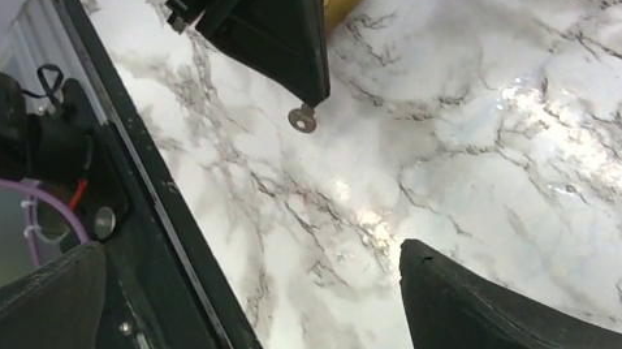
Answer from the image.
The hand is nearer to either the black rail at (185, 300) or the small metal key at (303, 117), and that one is the small metal key.
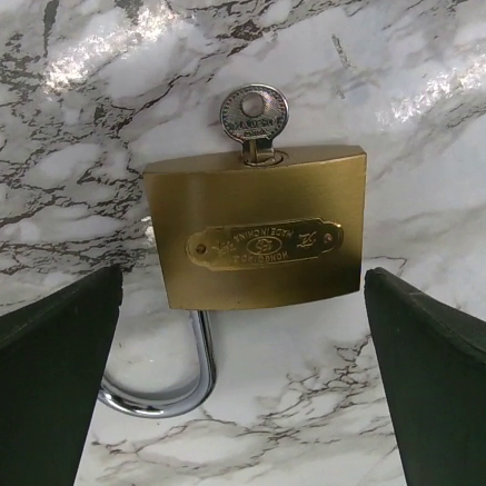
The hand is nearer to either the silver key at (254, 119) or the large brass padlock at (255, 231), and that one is the large brass padlock.
